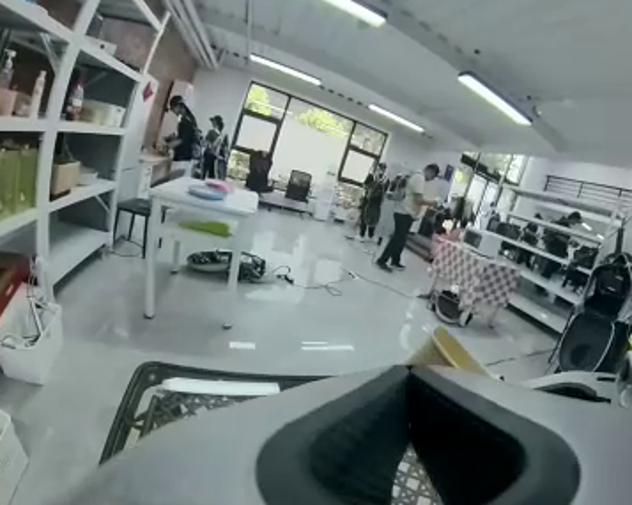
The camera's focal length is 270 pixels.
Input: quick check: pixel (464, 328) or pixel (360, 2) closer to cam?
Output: pixel (360, 2)
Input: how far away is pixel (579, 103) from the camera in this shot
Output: 1.73 metres
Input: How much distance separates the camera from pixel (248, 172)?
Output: 5.56 metres
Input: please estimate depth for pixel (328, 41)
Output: 3.22 metres
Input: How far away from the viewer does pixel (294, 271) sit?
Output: 2.99 metres
